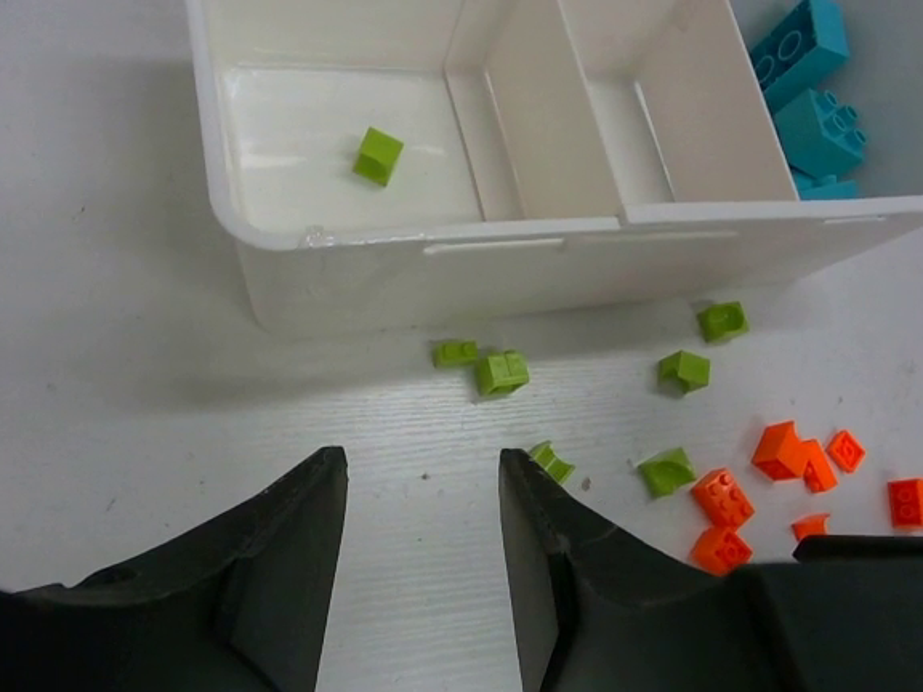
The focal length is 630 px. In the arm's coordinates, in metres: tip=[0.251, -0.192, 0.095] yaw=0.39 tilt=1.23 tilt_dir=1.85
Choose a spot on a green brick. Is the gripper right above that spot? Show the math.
Green brick: pixel (449, 353)
Going straight down, the gripper lands at: (365, 512)
Gap right in the image ≈ 0.029 m
Gap up in the image ≈ 0.063 m
Image right, in the arm's axes = (cos(yaw), sin(yaw)) = (cos(0.39), sin(0.39)) = (0.925, 0.380)
Image up, in the arm's axes = (-sin(yaw), cos(yaw)) = (-0.380, 0.925)
Move = gap right * image right + gap up * image up = 0.029 * (0.925, 0.380) + 0.063 * (-0.380, 0.925) = (0.003, 0.069) m
New position = tip + move = (0.251, -0.192) + (0.003, 0.069) = (0.254, -0.123) m
Length of the move = sqrt(0.003^2 + 0.069^2) = 0.069 m
Lined up (within 0.02 m)? 0.069 >= 0.02, so no
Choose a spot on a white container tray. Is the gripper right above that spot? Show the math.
White container tray: pixel (592, 160)
Going straight down, the gripper lands at: (365, 512)
Gap right in the image ≈ 0.068 m
Gap up in the image ≈ 0.124 m
Image right, in the arm's axes = (cos(yaw), sin(yaw)) = (cos(0.39), sin(0.39)) = (0.925, 0.380)
Image up, in the arm's axes = (-sin(yaw), cos(yaw)) = (-0.380, 0.925)
Move = gap right * image right + gap up * image up = 0.068 * (0.925, 0.380) + 0.124 * (-0.380, 0.925) = (0.016, 0.141) m
New position = tip + move = (0.251, -0.192) + (0.016, 0.141) = (0.267, -0.051) m
Length of the move = sqrt(0.016^2 + 0.141^2) = 0.142 m
Lined up (within 0.02 m)? 0.142 >= 0.02, so no
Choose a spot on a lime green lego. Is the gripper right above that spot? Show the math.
Lime green lego: pixel (378, 151)
Going straight down, the gripper lands at: (365, 512)
Gap right in the image ≈ -0.004 m
Gap up in the image ≈ 0.143 m
Image right, in the arm's axes = (cos(yaw), sin(yaw)) = (cos(0.39), sin(0.39)) = (0.925, 0.380)
Image up, in the arm's axes = (-sin(yaw), cos(yaw)) = (-0.380, 0.925)
Move = gap right * image right + gap up * image up = -0.004 * (0.925, 0.380) + 0.143 * (-0.380, 0.925) = (-0.058, 0.131) m
New position = tip + move = (0.251, -0.192) + (-0.058, 0.131) = (0.193, -0.061) m
Length of the move = sqrt((-0.058)^2 + 0.131^2) = 0.143 m
Lined up (within 0.02 m)? 0.143 >= 0.02, so no
